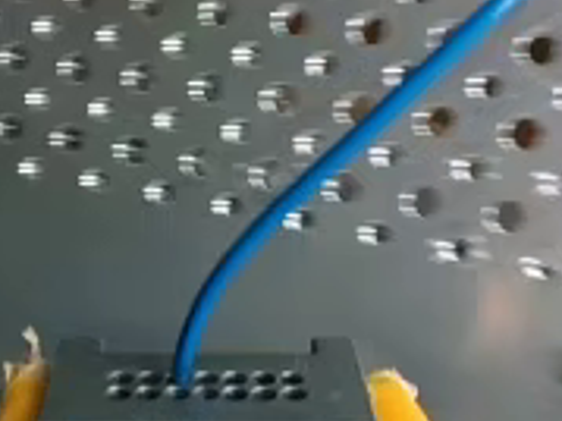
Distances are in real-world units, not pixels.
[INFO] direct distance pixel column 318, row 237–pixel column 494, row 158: 47 mm.
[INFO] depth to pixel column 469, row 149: 238 mm.
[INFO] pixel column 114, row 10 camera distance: 260 mm.
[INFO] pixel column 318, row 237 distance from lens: 248 mm.
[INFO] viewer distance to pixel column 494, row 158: 237 mm.
